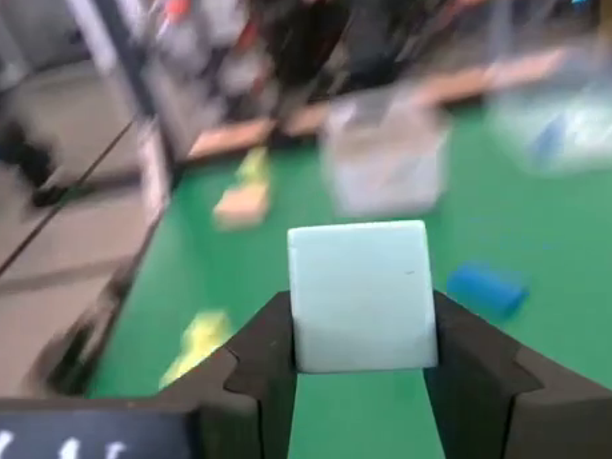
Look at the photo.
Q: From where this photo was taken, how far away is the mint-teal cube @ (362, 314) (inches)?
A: 3.5
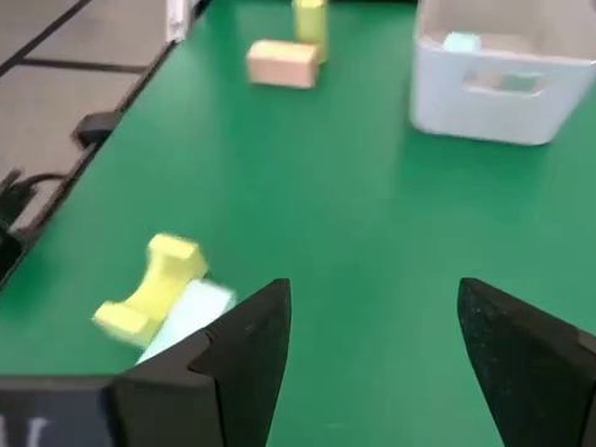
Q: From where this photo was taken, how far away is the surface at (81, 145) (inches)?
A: 15.0
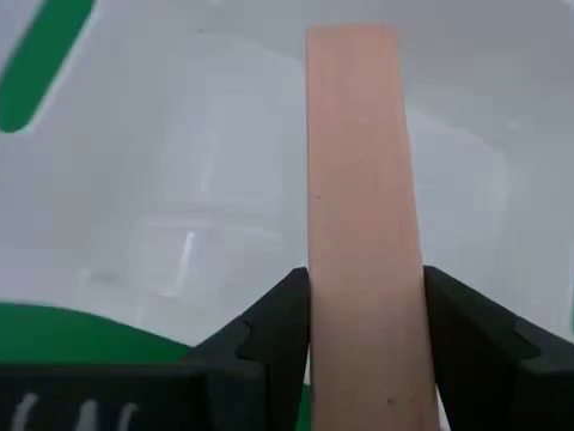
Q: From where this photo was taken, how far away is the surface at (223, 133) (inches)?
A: 7.2
